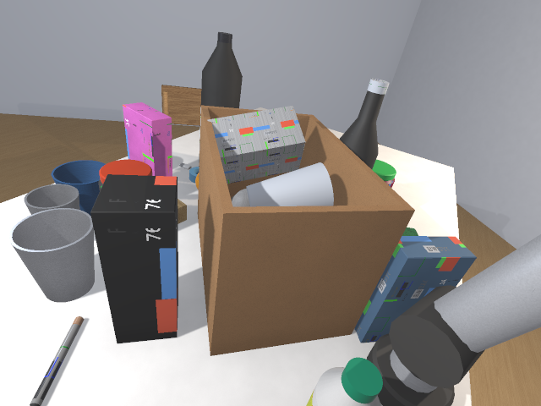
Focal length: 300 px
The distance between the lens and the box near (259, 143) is 42.4cm.
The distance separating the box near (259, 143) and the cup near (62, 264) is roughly 28.9cm.
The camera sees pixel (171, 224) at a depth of 28.7cm.
